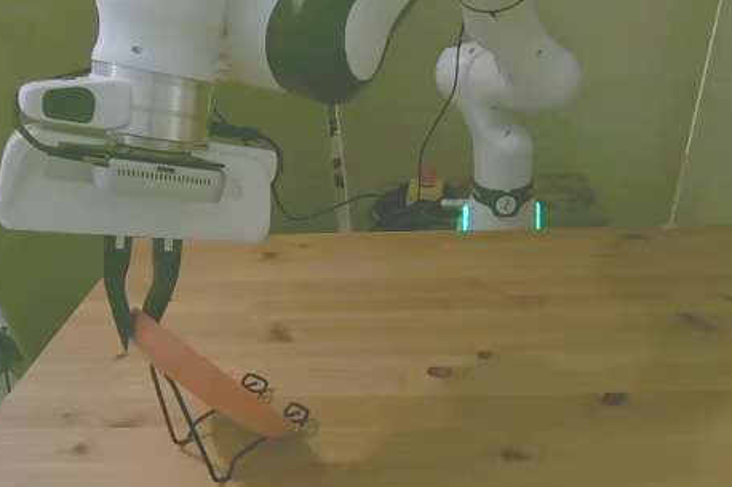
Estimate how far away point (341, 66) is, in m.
0.46
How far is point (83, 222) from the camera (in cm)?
46.0
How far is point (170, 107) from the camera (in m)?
0.44
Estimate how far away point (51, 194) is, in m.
0.44
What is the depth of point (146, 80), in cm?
43.0
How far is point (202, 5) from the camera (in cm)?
43.6
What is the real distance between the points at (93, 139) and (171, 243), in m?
0.10
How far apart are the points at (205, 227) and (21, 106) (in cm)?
15.0
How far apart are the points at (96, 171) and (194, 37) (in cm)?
12.1
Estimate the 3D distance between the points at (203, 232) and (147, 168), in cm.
6.6
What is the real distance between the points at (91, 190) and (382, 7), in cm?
26.1
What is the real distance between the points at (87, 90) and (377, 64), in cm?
21.2
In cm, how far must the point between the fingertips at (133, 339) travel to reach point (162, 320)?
3.1
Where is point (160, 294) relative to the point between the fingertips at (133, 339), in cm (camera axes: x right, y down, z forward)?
2.7, -3.8, -1.1
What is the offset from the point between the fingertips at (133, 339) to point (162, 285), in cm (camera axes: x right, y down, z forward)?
2.9, -4.6, -1.3
